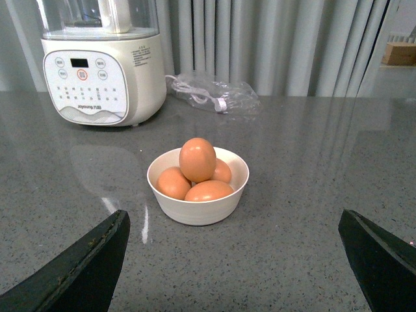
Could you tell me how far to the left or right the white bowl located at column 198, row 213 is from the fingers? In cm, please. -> 1.9 cm left
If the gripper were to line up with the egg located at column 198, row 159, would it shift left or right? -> left
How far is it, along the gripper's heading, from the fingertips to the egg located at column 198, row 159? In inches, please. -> about 6.6 in
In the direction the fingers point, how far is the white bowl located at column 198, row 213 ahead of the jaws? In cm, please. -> about 13.0 cm
